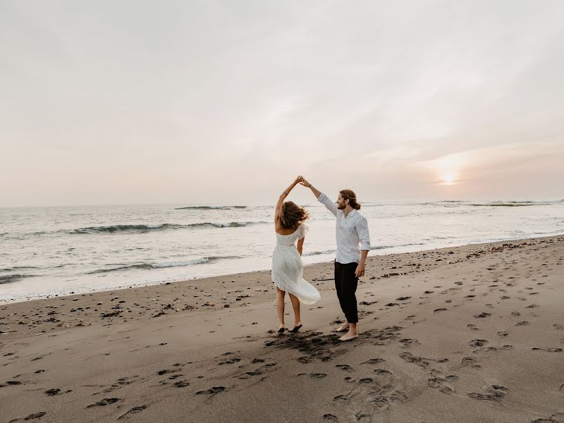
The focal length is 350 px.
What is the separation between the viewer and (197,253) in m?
17.6

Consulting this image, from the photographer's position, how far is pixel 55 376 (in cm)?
436

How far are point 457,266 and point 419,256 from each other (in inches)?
148

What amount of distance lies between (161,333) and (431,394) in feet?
14.7

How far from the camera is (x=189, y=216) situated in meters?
54.0

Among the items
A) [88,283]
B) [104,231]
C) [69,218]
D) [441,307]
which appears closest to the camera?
[441,307]

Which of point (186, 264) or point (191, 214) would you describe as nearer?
point (186, 264)

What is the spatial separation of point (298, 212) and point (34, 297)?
8901mm

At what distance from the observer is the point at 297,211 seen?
519cm

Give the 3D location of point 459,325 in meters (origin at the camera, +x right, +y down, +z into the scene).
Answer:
(2.49, 1.60, 4.87)

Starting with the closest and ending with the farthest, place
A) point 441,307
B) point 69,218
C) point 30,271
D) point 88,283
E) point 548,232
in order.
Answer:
point 441,307 < point 88,283 < point 30,271 < point 548,232 < point 69,218

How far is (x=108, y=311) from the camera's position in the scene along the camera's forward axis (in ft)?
27.0

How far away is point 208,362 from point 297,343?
3.94ft

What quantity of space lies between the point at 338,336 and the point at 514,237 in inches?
775

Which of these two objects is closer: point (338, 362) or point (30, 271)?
point (338, 362)

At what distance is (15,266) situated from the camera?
15289 millimetres

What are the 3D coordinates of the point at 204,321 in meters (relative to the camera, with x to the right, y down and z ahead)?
(-1.47, 2.08, 6.72)

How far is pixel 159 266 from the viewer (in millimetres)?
14402

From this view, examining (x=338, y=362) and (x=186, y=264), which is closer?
(x=338, y=362)

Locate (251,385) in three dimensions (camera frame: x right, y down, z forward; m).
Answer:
(-0.30, 1.73, 3.52)

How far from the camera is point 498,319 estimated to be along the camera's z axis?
4.96m

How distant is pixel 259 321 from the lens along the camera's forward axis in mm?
6309

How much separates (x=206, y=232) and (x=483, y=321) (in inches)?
1036
